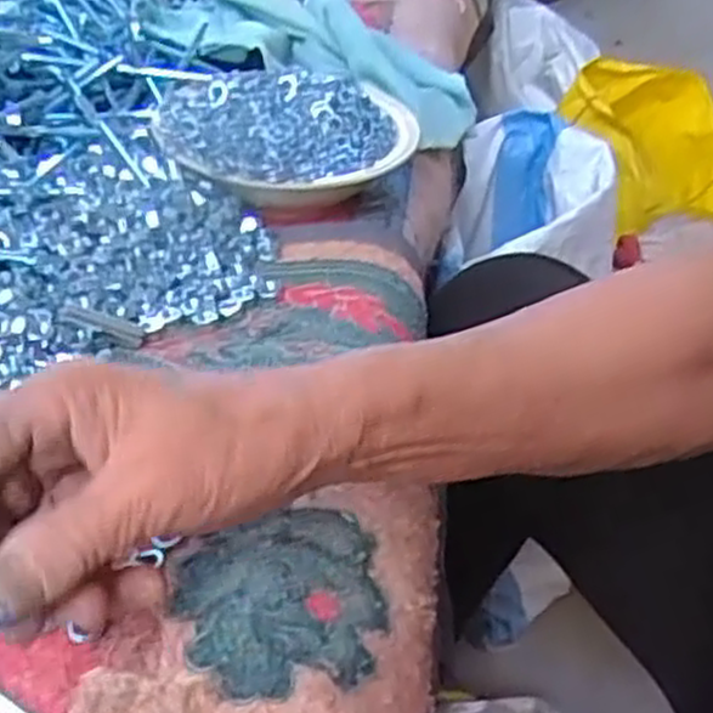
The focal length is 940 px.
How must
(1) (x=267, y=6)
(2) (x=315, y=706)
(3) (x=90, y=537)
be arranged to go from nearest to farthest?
(3) (x=90, y=537), (2) (x=315, y=706), (1) (x=267, y=6)

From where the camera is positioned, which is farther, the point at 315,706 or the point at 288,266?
the point at 288,266

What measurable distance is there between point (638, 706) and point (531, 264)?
482mm

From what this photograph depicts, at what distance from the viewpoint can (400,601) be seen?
0.38m

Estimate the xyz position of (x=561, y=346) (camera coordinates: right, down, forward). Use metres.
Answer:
(0.081, -0.004, 0.367)

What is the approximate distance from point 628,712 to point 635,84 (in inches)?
29.72

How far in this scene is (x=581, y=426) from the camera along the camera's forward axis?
36.9cm

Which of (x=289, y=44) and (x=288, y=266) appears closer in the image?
(x=288, y=266)

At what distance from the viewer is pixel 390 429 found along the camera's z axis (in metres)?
0.33

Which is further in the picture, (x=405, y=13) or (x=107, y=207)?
(x=405, y=13)

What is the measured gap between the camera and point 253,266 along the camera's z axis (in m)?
0.54

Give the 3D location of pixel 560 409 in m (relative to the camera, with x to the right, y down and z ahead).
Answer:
(0.079, 0.021, 0.361)

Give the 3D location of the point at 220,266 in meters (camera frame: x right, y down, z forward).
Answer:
(-0.077, -0.051, 0.535)

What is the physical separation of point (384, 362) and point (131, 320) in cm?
20.5

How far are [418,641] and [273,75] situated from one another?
0.43 metres

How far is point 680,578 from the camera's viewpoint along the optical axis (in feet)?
1.67

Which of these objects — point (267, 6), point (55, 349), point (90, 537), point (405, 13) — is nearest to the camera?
point (90, 537)

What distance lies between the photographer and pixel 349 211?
0.61 meters

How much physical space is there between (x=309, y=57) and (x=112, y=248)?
1.055 feet

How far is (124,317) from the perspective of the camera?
0.49m

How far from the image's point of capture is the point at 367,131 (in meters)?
0.62

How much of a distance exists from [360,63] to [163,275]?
0.971ft

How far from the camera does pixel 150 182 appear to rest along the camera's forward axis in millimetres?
554
